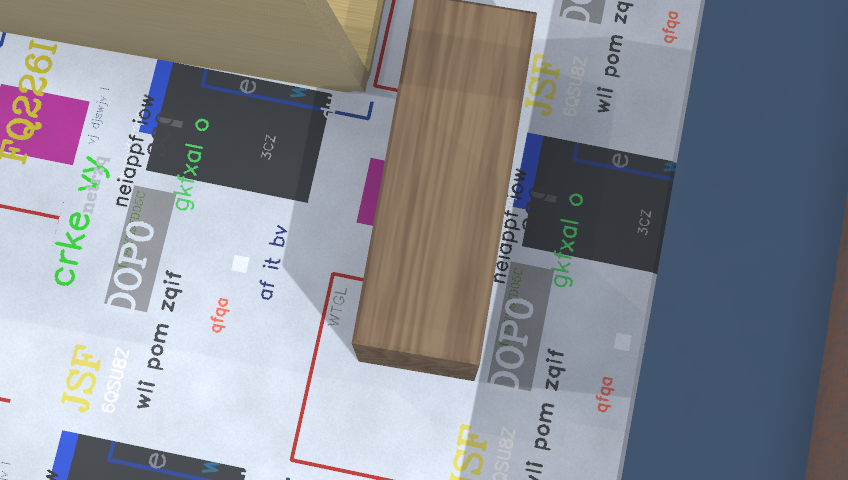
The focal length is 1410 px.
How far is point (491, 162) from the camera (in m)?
0.514
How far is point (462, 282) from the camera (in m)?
0.505
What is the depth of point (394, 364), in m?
0.544
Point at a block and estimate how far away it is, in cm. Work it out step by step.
Location: (444, 188)
Opposite edges: (382, 176), (506, 197)
Span in pixels = sqrt((506 - 382)^2 + (197 - 176)^2) = 126 px
Real span ≈ 4.6 cm
Distance from the camera = focal length * real span / span in pixels = 1410 * 4.6 / 126 = 51.5 cm
